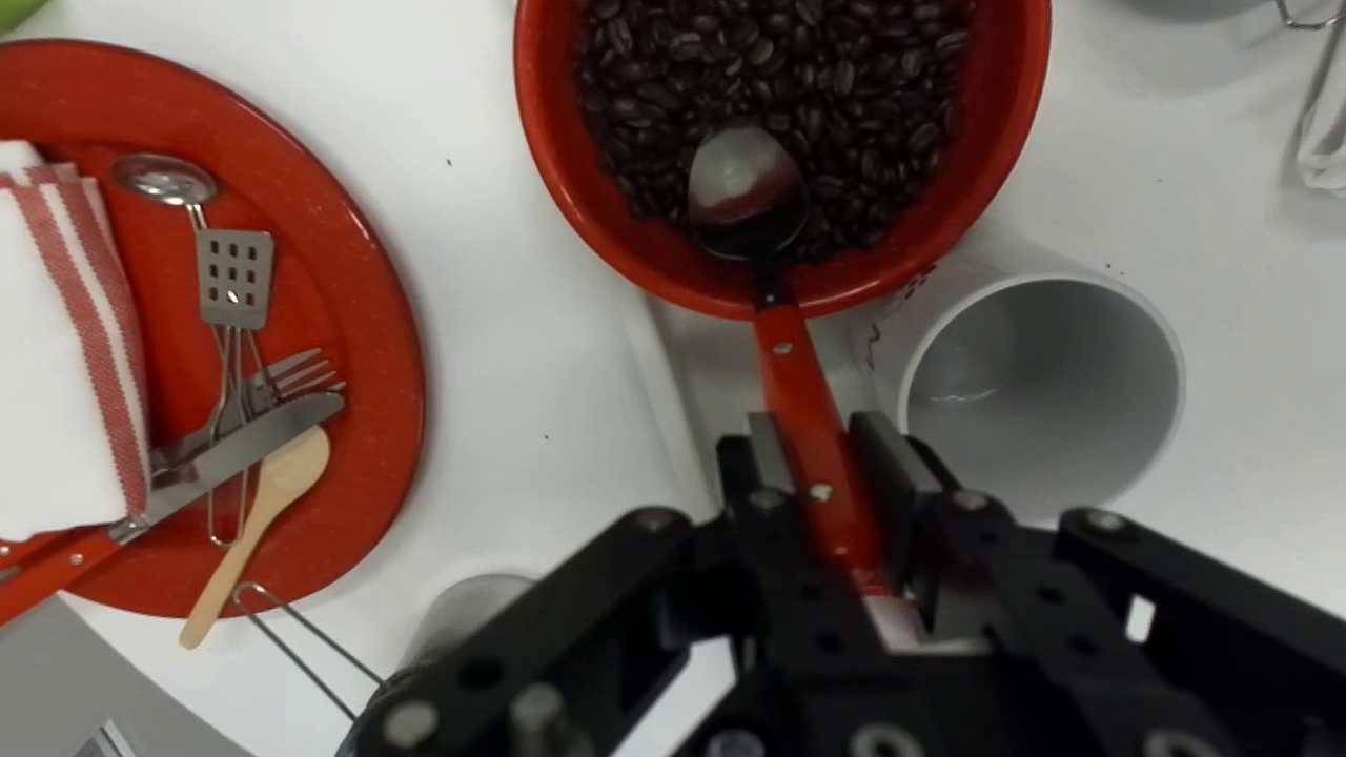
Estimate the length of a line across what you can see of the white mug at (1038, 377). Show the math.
Actual size ≈ 8.7 cm
Endpoints: (920, 276), (1146, 470)
Apparent size = sqrt((1146 - 920)^2 + (470 - 276)^2) = 298 px
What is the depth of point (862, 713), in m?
0.08
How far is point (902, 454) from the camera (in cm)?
14.7
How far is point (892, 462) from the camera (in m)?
0.14
